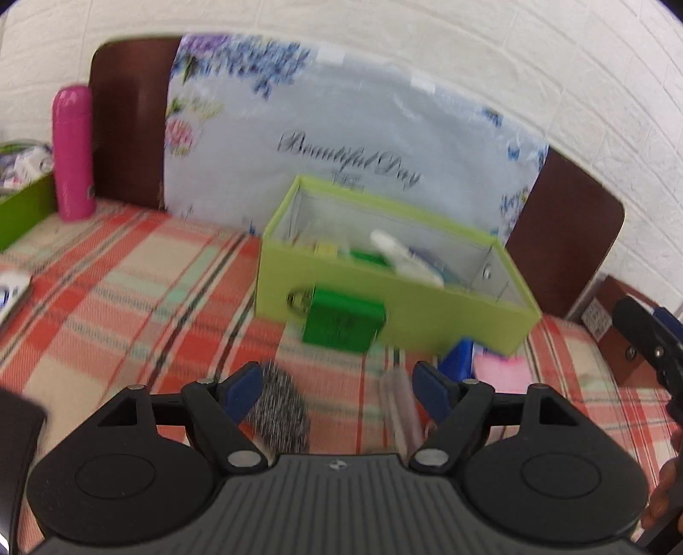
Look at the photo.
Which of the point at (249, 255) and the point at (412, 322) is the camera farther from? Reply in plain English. The point at (249, 255).
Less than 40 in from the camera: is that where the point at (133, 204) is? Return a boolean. True
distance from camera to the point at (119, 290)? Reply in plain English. 10.6 in from the camera.
